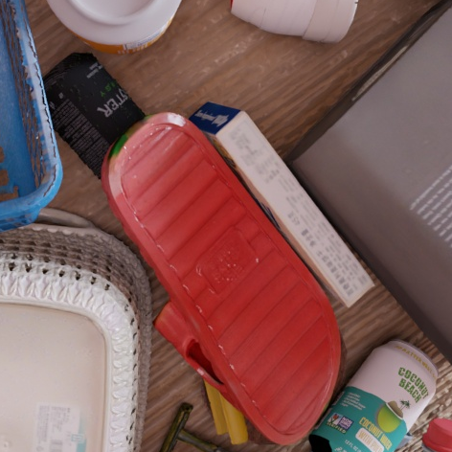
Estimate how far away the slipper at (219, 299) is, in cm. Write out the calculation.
Edge pixels: (115, 146), (322, 414)
Real size across the view ≈ 22.4 cm
Size in the image = √((322 − 115)² + (414 − 146)²) = 339 px
Focal length ≈ 880 px
Distance = focal length × real size ÷ size in the image = 880 × 22.4 ÷ 339 = 58.1 cm
